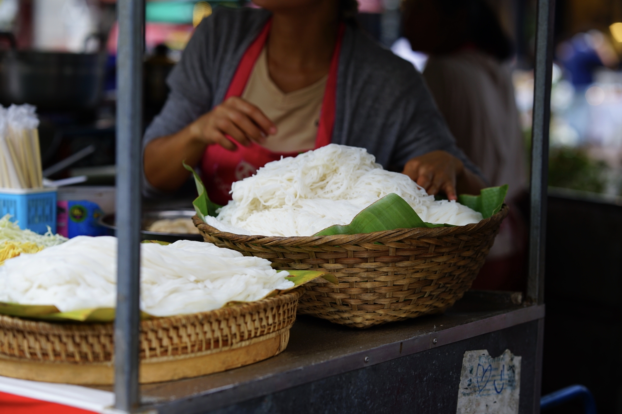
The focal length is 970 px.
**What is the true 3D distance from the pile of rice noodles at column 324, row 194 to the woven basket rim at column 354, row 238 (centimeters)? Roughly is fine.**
16 cm

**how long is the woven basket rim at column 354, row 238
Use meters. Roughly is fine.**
0.43 m

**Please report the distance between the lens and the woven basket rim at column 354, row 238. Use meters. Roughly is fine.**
1.35 m

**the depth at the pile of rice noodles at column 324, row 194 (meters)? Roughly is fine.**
1.49 m

